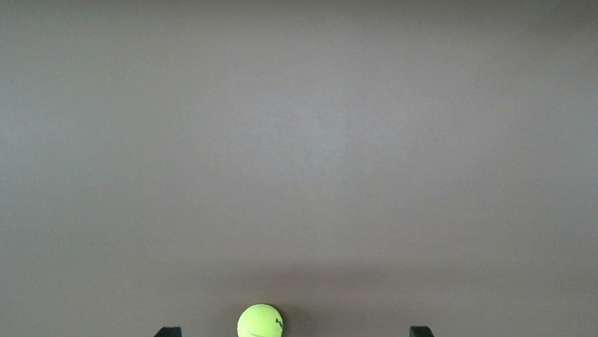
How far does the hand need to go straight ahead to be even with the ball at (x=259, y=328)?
346 millimetres
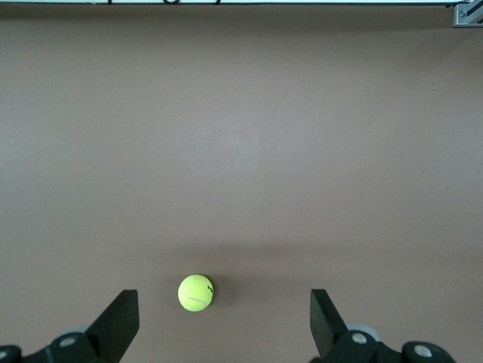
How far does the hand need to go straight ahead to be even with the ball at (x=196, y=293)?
348 millimetres
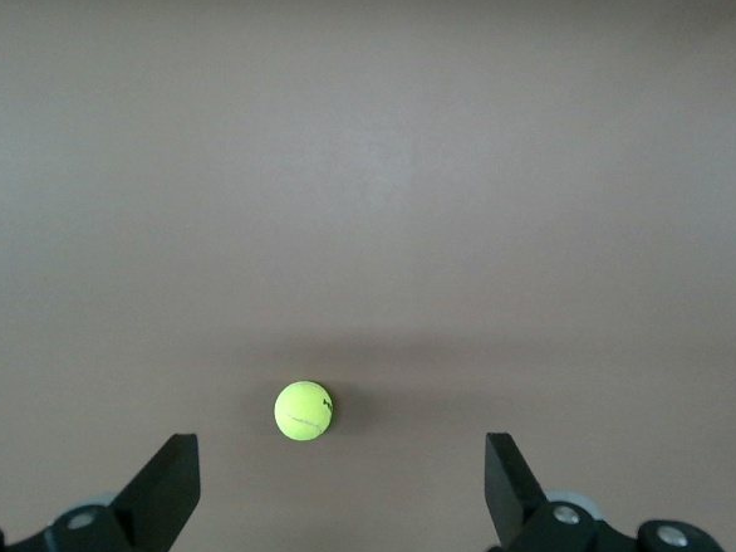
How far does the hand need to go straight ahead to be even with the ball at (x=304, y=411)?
352 millimetres
